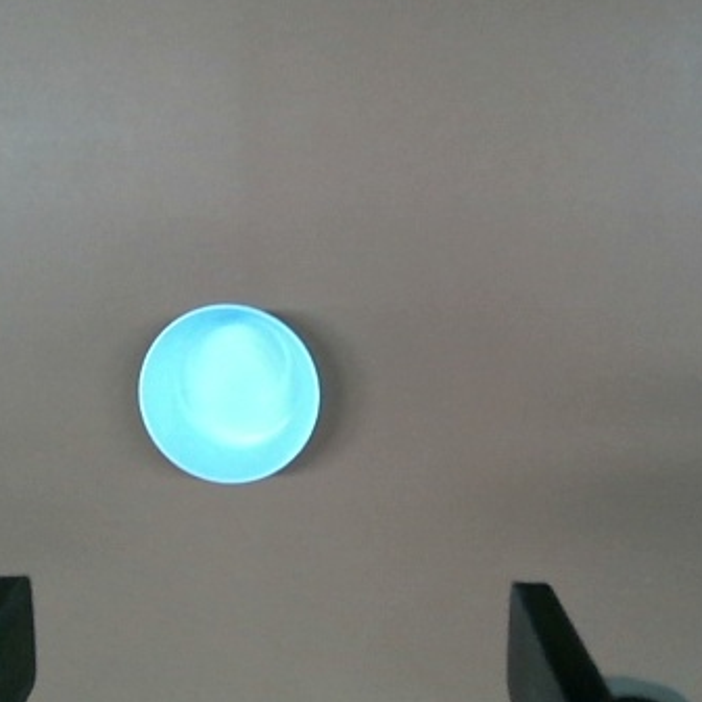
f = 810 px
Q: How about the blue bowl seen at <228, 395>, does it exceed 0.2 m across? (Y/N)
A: N
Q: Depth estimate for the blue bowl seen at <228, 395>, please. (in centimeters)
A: Around 58 cm.
